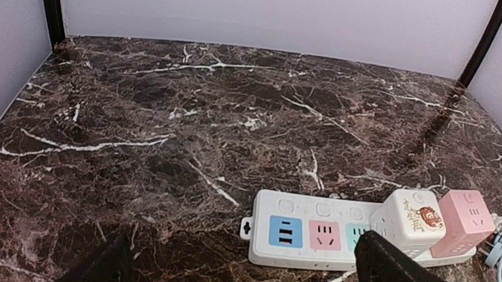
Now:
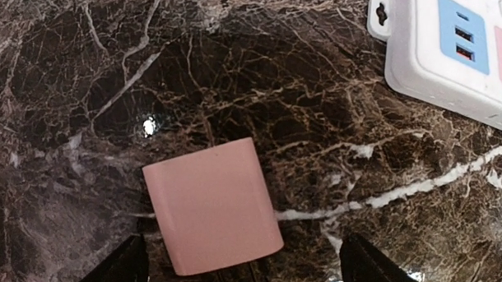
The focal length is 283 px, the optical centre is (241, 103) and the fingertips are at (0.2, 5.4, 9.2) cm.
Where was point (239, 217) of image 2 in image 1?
out of view
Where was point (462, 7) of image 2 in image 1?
[286, 218]
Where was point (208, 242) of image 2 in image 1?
out of view
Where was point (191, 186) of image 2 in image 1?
out of view
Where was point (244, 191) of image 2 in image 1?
out of view
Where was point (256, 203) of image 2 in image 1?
out of view
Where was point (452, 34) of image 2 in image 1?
[277, 233]
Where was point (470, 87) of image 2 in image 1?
[288, 256]
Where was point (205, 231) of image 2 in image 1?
out of view
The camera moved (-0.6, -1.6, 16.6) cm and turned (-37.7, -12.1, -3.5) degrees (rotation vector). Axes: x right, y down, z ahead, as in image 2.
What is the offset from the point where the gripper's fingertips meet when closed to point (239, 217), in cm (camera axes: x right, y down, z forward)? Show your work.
Match in image 1: out of view, so can't triangulate
Depth ≈ 8.9 cm
Right of the camera ≈ -0.1 cm
Down from the camera ≈ 3.8 cm
From the fingertips = (right, down, depth) - fingertips = (-0.1, 3.8, 8.9) - (0.2, 5.4, 9.2) = (-0.3, -1.6, -0.3) cm
Would the fingertips close on that exact spot? maybe
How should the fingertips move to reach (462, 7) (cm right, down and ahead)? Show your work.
Match in image 1: (286, 218)
Lens distortion: too large to triangulate
Depth ≈ 10.5 cm
Right of the camera ≈ 10.9 cm
Down from the camera ≈ -4.7 cm
From the fingertips = (right, down, depth) - fingertips = (10.9, -4.7, 10.5) - (0.2, 5.4, 9.2) = (10.7, -10.1, 1.3) cm
Would the fingertips close on that exact spot? no
